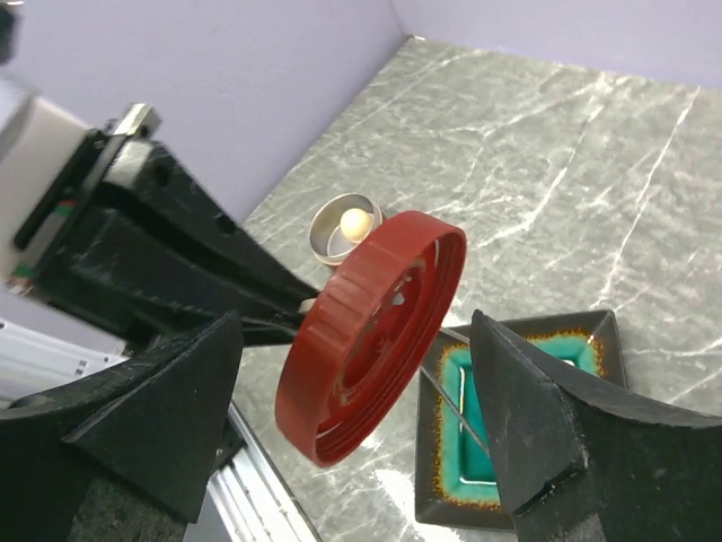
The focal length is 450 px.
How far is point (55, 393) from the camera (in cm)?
8.2
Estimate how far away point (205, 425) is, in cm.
11.6
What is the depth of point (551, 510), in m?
0.081
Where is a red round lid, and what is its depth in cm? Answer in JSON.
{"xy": [346, 344], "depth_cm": 14.5}
